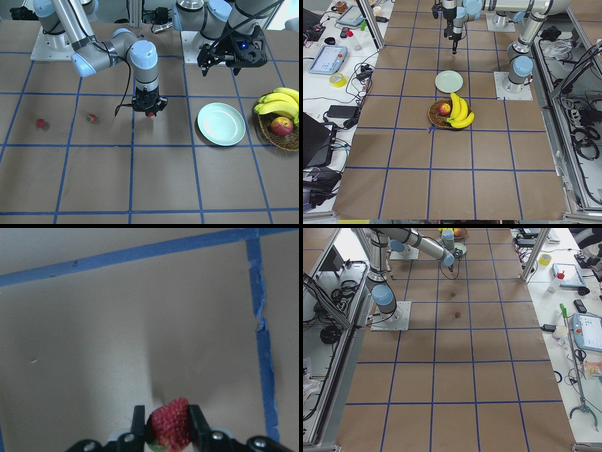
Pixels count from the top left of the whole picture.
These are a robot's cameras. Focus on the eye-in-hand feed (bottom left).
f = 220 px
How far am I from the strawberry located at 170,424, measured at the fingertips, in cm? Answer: Estimated at 2.8cm.
